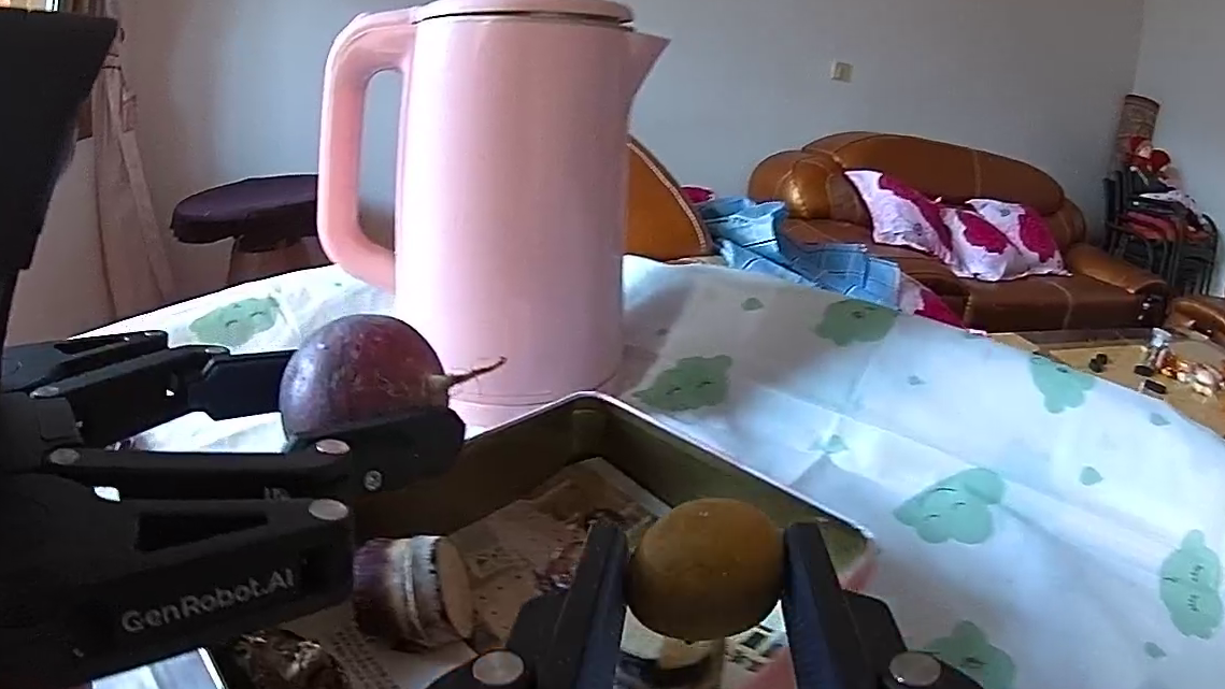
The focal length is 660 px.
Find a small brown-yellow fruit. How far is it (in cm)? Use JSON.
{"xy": [704, 571], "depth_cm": 10.4}
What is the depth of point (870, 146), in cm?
265.5
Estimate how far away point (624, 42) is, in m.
0.307
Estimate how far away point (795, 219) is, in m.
2.412
